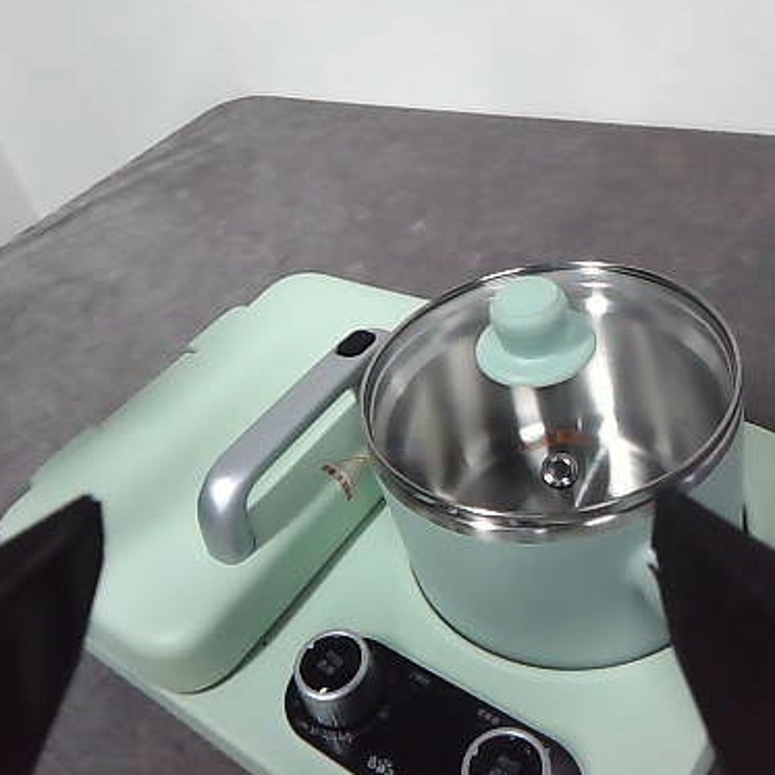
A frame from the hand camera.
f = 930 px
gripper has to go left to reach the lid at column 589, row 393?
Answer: No
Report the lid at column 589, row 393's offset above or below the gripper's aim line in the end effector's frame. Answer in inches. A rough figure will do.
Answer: You'd move 5 in down.
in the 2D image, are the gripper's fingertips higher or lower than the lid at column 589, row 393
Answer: The gripper's fingertips are lower in the 2D image.
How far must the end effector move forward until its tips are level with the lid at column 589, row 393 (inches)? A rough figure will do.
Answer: 10 in along the approach axis.
